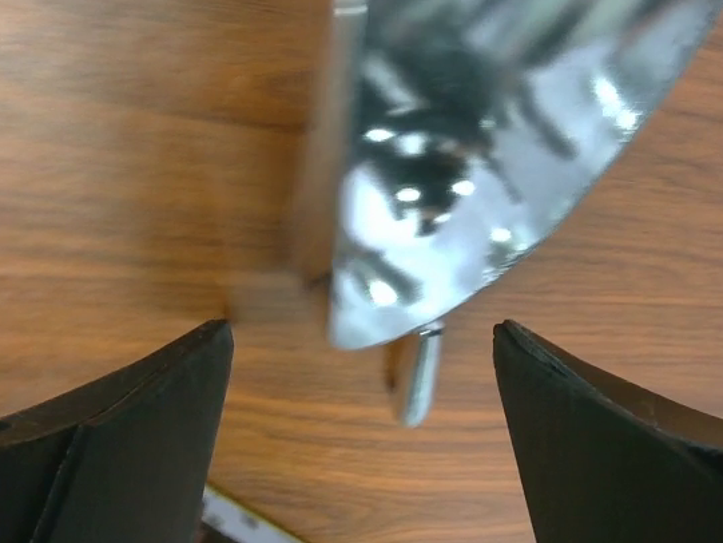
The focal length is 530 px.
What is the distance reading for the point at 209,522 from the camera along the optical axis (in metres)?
0.204

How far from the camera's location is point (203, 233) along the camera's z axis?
0.444 feet

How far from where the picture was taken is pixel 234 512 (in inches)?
8.67

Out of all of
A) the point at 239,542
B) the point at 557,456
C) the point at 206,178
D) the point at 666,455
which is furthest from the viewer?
the point at 239,542

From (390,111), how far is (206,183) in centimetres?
4.9

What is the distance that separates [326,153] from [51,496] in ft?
0.269

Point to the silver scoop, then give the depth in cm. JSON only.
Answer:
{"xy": [488, 139], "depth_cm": 11.3}

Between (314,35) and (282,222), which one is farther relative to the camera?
(282,222)

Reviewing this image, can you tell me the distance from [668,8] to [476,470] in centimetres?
18.9

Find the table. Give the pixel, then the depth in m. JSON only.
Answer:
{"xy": [87, 139], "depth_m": 0.116}

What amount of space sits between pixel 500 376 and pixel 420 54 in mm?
87

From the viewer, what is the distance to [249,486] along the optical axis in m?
0.218

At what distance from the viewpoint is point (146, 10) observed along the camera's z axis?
101mm

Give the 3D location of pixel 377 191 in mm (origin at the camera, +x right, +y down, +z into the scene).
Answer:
(3, -17, 113)

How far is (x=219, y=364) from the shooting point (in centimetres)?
13.8

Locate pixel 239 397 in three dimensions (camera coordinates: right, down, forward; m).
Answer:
(-0.042, 0.043, 0.180)

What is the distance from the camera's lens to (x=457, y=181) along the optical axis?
11.5cm

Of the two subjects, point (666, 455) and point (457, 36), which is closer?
point (666, 455)

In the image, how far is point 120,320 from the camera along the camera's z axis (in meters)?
0.151
